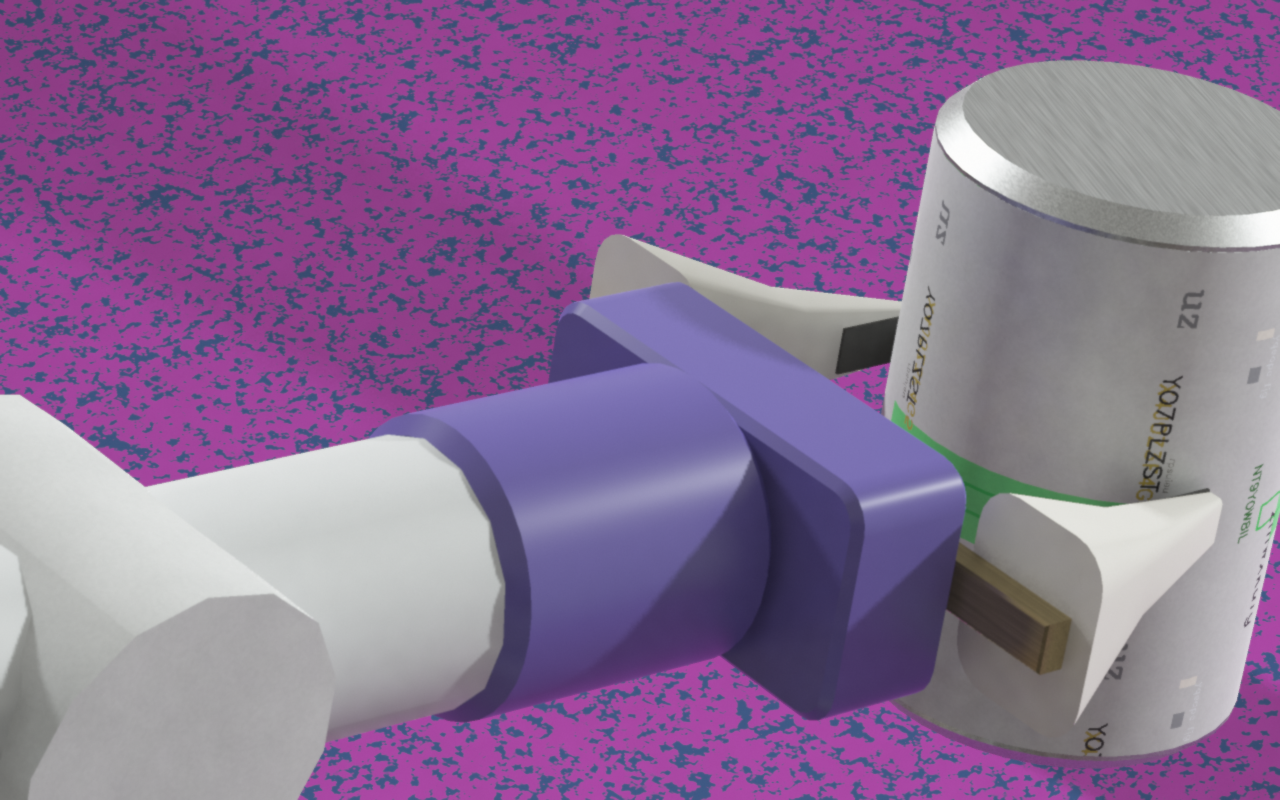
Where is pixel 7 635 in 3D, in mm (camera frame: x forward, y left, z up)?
(724, 93, -35)

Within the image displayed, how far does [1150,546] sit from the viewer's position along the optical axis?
83.2cm

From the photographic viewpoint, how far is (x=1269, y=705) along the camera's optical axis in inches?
98.99

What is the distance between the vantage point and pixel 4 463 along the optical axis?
75.2 cm

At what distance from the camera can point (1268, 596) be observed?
101.72 inches

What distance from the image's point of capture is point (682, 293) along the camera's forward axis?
0.861m

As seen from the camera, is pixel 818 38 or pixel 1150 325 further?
pixel 818 38

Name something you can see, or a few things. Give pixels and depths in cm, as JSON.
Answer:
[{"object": "can", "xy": [1103, 363], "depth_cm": 84.8}]

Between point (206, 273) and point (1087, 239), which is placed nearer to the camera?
point (1087, 239)

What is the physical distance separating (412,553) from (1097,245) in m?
0.140

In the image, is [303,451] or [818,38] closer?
[303,451]

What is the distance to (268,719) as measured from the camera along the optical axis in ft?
2.464

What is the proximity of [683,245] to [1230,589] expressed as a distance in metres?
1.950

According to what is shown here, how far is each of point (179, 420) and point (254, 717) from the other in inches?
76.71

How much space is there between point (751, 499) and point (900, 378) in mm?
77

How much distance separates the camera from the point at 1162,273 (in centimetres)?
84.1

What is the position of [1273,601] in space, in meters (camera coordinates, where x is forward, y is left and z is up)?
(2.580, -0.331, -0.105)

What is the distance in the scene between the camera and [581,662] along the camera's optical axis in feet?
2.623
